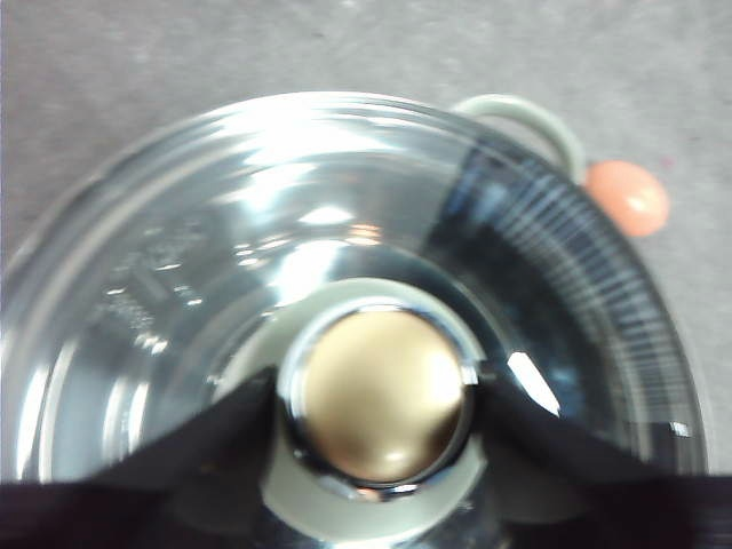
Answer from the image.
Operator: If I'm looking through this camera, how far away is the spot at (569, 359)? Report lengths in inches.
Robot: 8.8 in
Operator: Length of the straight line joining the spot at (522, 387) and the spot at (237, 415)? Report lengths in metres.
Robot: 0.168 m
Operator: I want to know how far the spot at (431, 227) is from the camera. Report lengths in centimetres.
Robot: 23.3 cm
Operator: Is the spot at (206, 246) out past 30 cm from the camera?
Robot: no
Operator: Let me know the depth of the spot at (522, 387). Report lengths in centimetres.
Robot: 23.9 cm
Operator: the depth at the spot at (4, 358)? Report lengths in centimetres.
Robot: 16.4 cm
